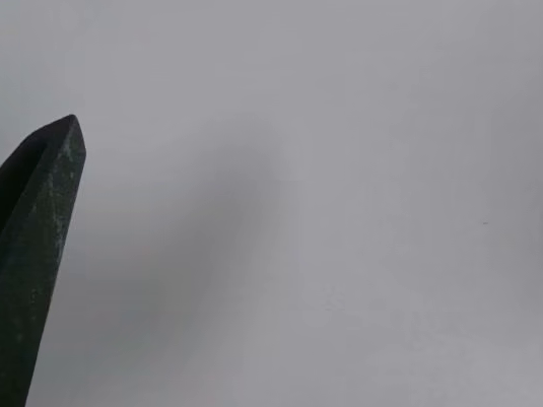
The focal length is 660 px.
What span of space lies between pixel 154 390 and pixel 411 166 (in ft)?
0.433

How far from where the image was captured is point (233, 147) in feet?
0.872

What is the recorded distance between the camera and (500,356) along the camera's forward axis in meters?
0.248

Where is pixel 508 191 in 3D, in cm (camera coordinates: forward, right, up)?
(25.7, 9.4, 0.5)

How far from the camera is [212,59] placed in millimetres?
272

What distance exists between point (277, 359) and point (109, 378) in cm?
6.5

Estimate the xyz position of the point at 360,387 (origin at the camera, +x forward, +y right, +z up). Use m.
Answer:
(0.250, 0.034, -0.069)

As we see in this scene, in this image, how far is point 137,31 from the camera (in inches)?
10.85

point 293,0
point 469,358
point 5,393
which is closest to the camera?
point 5,393

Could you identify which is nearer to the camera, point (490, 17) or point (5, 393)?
point (5, 393)

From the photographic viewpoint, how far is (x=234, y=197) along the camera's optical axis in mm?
263

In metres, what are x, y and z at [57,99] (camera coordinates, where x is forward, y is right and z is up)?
(0.273, -0.090, 0.044)

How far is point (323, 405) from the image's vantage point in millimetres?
250

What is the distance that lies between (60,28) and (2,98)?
3.8 cm

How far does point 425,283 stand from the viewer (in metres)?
0.254

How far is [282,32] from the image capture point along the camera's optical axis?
0.891 feet

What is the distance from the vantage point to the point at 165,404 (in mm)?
253

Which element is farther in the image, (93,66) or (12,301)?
(93,66)

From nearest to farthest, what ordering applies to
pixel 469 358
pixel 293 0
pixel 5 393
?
1. pixel 5 393
2. pixel 469 358
3. pixel 293 0

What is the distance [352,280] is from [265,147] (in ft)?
0.207

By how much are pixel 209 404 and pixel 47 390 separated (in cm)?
6.3

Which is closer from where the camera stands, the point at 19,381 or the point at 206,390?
the point at 19,381

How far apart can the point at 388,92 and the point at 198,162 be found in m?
0.082
